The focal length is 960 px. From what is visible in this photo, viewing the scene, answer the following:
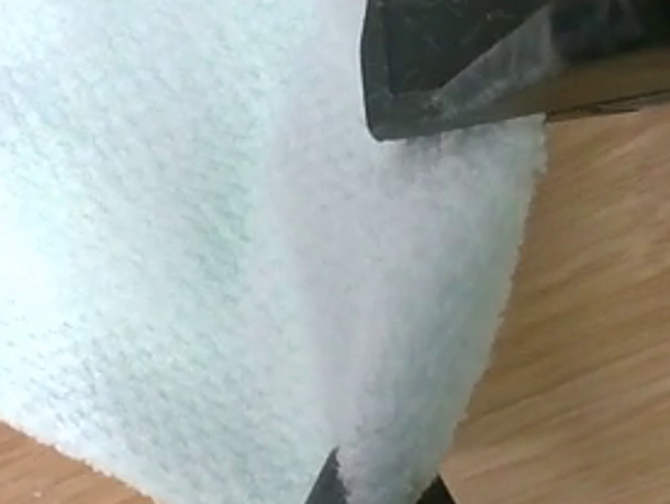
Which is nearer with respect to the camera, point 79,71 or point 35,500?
point 79,71

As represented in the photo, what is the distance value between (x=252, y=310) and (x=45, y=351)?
4.8cm

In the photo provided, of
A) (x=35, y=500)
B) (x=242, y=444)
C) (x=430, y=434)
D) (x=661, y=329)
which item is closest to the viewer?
(x=430, y=434)

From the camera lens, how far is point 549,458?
0.17 metres

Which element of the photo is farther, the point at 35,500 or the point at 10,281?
the point at 35,500

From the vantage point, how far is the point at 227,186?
0.18 meters

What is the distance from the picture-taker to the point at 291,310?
0.17 meters

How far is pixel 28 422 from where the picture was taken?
202 millimetres

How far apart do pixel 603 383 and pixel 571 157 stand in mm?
40

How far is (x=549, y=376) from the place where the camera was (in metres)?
0.17

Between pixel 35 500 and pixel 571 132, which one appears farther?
pixel 35 500

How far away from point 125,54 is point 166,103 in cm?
1.2

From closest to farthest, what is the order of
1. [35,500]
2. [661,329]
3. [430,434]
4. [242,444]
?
[430,434]
[661,329]
[242,444]
[35,500]

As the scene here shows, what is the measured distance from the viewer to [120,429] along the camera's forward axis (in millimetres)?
192

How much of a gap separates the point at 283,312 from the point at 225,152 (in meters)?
0.03

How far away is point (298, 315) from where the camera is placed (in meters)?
0.17

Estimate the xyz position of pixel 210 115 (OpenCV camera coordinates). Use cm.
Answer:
(-2.2, -2.5, 18.2)

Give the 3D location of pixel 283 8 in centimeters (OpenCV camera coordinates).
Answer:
(-0.9, -4.2, 17.4)

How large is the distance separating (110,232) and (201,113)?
0.097 ft

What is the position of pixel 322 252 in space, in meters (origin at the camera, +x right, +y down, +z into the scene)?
(-0.002, 0.000, 0.164)

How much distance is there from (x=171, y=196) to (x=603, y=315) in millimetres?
83

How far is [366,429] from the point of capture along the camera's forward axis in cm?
12.0

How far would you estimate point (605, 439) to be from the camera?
6.65 inches
